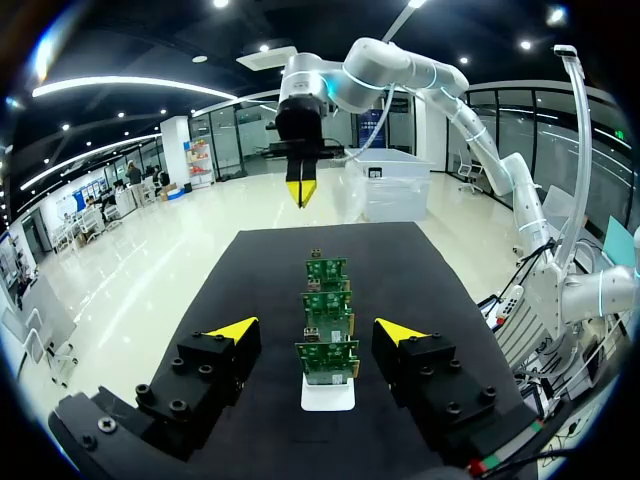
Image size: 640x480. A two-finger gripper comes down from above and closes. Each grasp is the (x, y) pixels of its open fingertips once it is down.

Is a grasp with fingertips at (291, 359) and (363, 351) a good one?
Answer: Yes

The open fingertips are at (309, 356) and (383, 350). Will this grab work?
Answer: No

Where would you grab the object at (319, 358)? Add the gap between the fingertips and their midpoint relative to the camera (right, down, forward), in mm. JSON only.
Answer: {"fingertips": [[291, 355], [365, 353]], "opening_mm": 84, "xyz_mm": [7, 125, 212]}

